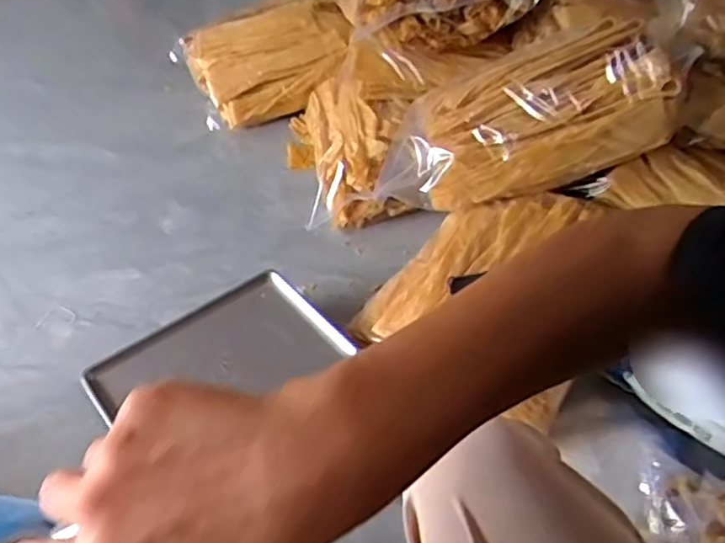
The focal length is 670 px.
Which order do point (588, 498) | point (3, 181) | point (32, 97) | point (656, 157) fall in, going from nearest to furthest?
point (588, 498) → point (656, 157) → point (3, 181) → point (32, 97)

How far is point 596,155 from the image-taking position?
3.304 feet

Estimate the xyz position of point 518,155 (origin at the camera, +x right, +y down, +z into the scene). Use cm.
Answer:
(23.6, -17.6, 101.4)

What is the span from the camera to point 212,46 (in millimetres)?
1511

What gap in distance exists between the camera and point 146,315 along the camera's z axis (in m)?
1.157

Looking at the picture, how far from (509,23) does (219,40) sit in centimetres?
64.7

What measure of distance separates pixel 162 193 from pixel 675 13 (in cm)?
101.6

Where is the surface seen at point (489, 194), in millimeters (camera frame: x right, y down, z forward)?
(202, -123, 1067)

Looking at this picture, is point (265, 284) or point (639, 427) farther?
point (265, 284)

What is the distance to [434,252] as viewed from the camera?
3.403 ft

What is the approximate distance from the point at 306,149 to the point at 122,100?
516 mm

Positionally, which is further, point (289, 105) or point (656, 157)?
point (289, 105)

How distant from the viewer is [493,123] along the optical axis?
1027 millimetres

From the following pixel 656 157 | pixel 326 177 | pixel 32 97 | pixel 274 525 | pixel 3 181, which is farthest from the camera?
pixel 32 97

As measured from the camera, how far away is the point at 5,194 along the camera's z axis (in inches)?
55.14

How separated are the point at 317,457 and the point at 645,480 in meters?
0.775

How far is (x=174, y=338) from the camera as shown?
1.013 meters

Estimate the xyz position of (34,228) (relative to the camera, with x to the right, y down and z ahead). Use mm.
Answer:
(-647, -85, 1327)

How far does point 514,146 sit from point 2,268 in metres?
0.935

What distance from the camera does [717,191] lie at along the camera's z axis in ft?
3.535

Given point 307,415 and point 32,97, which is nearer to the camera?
point 307,415

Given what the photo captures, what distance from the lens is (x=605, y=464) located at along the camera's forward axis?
88.0cm

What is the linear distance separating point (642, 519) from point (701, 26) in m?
0.730
